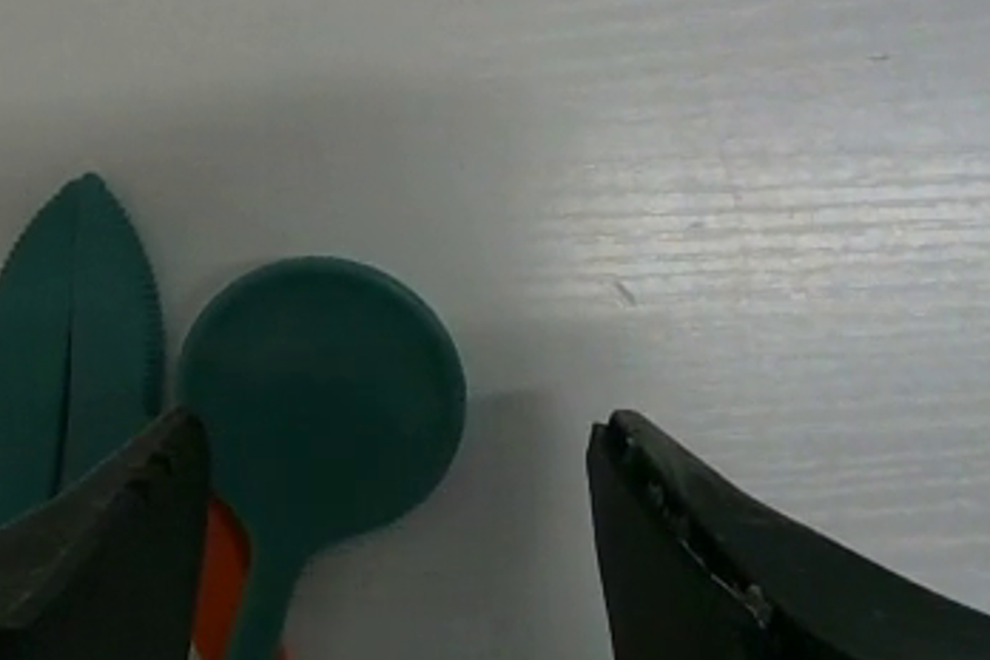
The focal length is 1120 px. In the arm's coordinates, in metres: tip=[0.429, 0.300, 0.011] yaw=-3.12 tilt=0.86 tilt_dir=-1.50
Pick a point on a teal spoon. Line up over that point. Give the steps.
Teal spoon: pixel (320, 394)
Where the gripper would land: (405, 426)
Error right in the picture ≈ -0.012 m
Error up in the picture ≈ 0.004 m
Picture right, in the arm's axes = (cos(yaw), sin(yaw)) = (cos(-3.12), sin(-3.12)) = (-1.000, -0.022)
Picture up, in the arm's axes = (-sin(yaw), cos(yaw)) = (0.022, -1.000)
Move = error right × picture right + error up × picture up = -0.012 × (-1.000, -0.022) + 0.004 × (0.022, -1.000) = (0.012, -0.004) m
Goal = tip + move = (0.429, 0.300) + (0.012, -0.004) = (0.441, 0.296) m
Length of the move = √(0.012² + (-0.004)²) = 0.013 m
Lined up before the move (within 0.02 m)? 0.013 < 0.02, so yes
